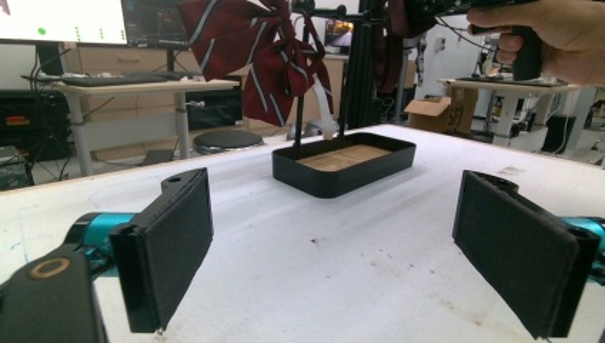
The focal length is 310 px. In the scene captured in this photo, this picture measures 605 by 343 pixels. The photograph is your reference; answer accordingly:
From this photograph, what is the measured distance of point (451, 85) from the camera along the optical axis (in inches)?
76.35

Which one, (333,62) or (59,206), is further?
(333,62)

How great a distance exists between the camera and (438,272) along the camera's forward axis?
8.50 inches

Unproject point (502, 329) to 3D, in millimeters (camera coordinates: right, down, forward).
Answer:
(111, 88, 171)

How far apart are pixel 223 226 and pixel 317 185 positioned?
0.347 ft

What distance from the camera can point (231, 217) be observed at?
0.278m

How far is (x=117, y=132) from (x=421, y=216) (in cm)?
180.1

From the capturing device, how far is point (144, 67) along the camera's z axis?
2274 millimetres

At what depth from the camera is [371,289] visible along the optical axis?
19.7cm

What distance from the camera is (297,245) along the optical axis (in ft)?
0.792

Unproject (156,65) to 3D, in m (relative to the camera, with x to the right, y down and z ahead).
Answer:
(-1.102, -0.799, 2.317)

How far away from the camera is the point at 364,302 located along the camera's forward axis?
0.186m

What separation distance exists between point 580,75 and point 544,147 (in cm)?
313.1

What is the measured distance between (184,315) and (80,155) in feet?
5.657

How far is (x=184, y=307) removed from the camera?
176 mm

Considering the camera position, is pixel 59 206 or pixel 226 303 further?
pixel 59 206
